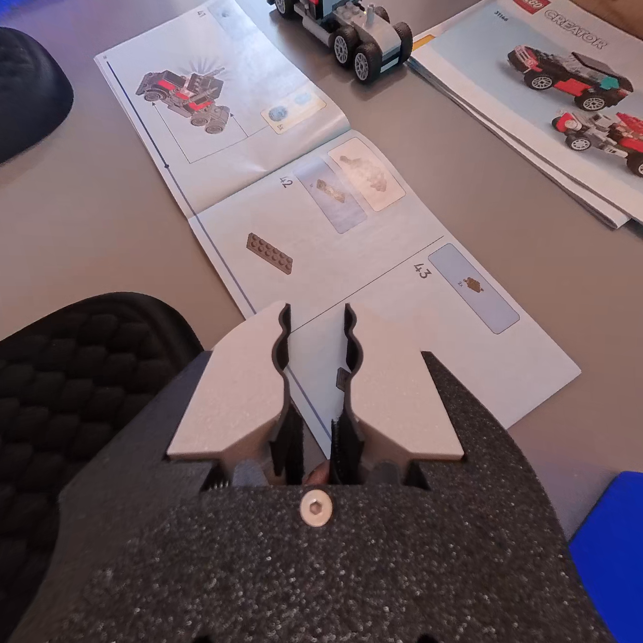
[request] Guess how far the spot at pixel (623, 476) is from the lens.
[reply] 4.5 in
[request] Guess how far the spot at pixel (319, 588) is from the lens.
[reply] 1.6 in
[request] Guess how far the spot at pixel (452, 293) is from the lens.
[reply] 5.8 in
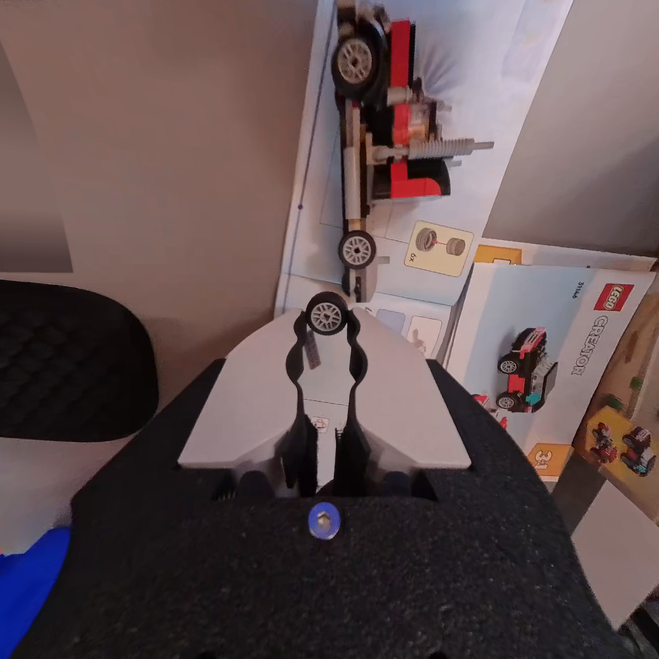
[request] Guess how far the spot at pixel (457, 19) is from the lens.
[reply] 5.7 in
[request] Guess how far the spot at pixel (583, 214) is from the lens.
[reply] 7.1 in
[request] Guess how far the spot at pixel (295, 143) is from the lens.
[reply] 6.5 in
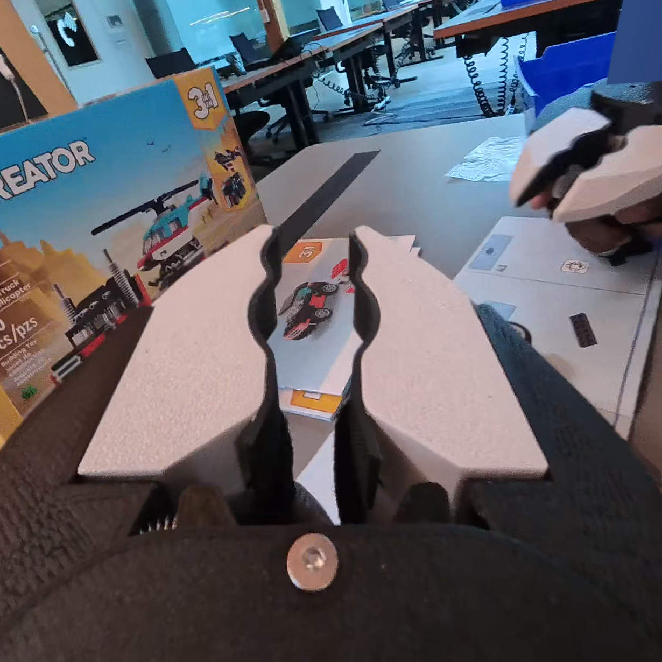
[request] Guess how far the spot at pixel (590, 134) is from the lens.
[reply] 8.7 in
[request] Guess how far the spot at pixel (43, 90) is from the lens.
[reply] 11.9 in
[request] Guess how far the spot at pixel (300, 368) is from the lens.
[reply] 11.7 in
